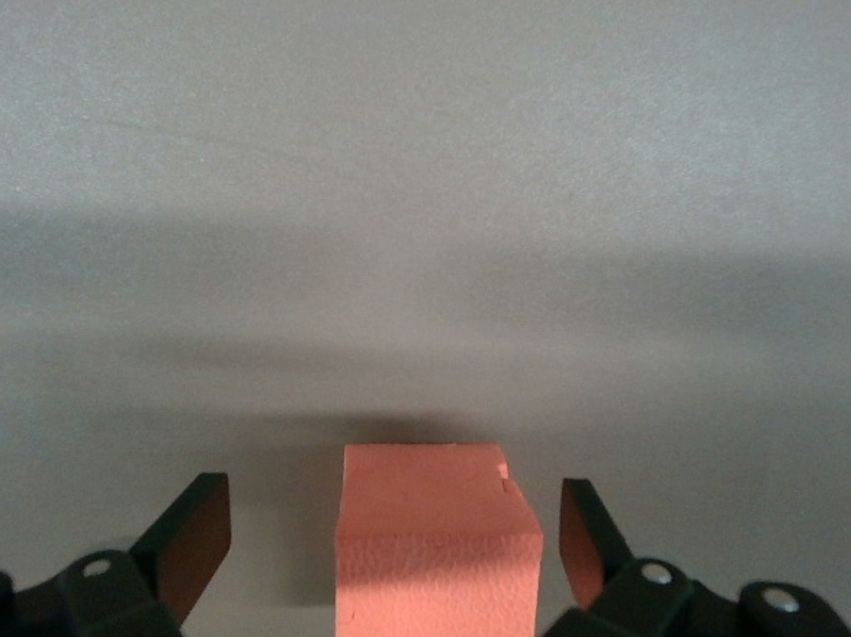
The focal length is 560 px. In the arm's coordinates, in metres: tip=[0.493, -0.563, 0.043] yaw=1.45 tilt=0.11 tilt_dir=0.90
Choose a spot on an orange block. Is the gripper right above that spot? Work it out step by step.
Orange block: pixel (434, 539)
Going straight down, the gripper lands at: (396, 510)
Gap right in the picture ≈ 0.009 m
Gap up in the picture ≈ -0.002 m
Picture right, in the arm's axes = (cos(yaw), sin(yaw)) = (cos(1.45), sin(1.45)) = (0.121, 0.993)
Picture up, in the arm's axes = (-sin(yaw), cos(yaw)) = (-0.993, 0.121)
Move = gap right × picture right + gap up × picture up = 0.009 × (0.121, 0.993) + (-0.002) × (-0.993, 0.121) = (0.003, 0.009) m
Target = tip + move = (0.493, -0.563) + (0.003, 0.009) = (0.496, -0.554) m
Length of the move = √(0.003² + 0.009²) = 0.009 m
Lined up (within 0.02 m)? 0.009 < 0.02, so yes
